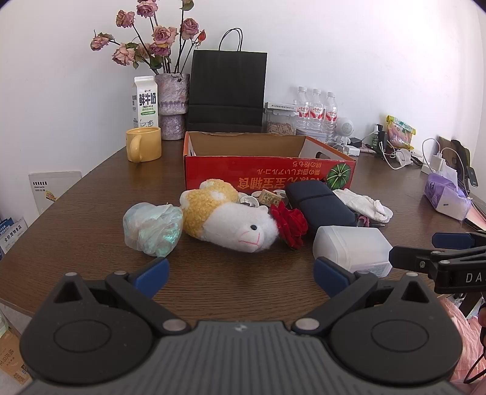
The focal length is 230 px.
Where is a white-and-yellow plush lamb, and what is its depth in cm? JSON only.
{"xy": [231, 221], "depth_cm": 24.0}
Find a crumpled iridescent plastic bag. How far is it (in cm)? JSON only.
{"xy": [153, 228], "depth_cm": 21.5}
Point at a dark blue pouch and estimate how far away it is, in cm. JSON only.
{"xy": [322, 203], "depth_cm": 30.4}
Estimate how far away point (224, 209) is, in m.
0.250
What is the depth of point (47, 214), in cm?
28.9
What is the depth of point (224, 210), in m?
0.249
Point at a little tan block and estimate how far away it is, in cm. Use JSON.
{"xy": [268, 197], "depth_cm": 34.5}
